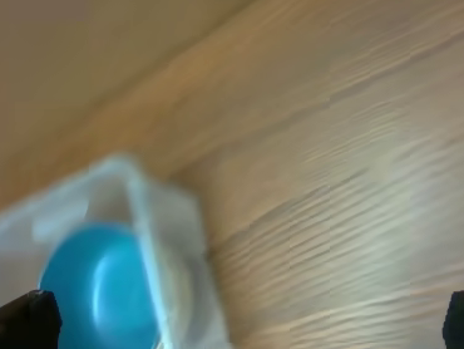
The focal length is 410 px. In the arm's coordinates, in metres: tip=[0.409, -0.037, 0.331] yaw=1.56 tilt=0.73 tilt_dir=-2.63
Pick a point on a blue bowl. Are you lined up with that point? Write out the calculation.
Blue bowl: at (94, 275)
Where the gripper would land, going straight down: (388, 261)
Offset right in the picture ≈ -0.335 m
Offset up in the picture ≈ -0.024 m
Picture right, in the arm's axes = (cos(yaw), sin(yaw)) = (cos(1.56), sin(1.56)) = (0.011, 1.000)
Picture up, in the arm's axes = (-sin(yaw), cos(yaw)) = (-1.000, 0.011)
Move = offset right × picture right + offset up × picture up = -0.335 × (0.011, 1.000) + (-0.024) × (-1.000, 0.011) = (0.020, -0.335) m
Goal = tip + move = (0.409, -0.037) + (0.020, -0.335) = (0.429, -0.372) m
Distance to move = √(0.020² + (-0.335)²) = 0.336 m
Lined up (within 0.02 m)? 0.336 ≥ 0.02, so no
